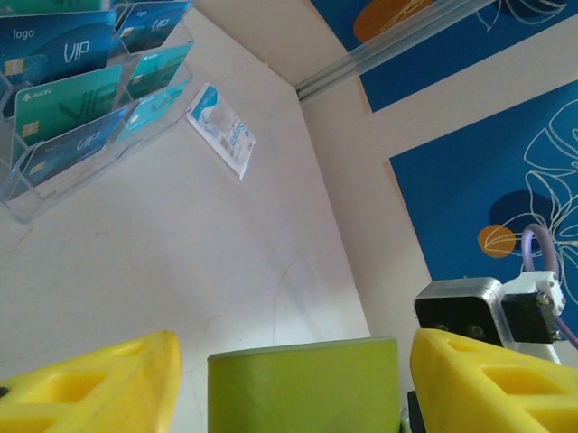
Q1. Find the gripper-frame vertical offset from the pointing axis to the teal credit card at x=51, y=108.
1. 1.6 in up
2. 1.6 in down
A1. 1. 1.6 in up

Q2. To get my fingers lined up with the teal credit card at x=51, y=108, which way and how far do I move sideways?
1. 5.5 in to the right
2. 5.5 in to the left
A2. 2. 5.5 in to the left

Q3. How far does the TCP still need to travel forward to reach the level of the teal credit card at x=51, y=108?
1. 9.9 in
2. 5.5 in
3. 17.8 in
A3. 2. 5.5 in

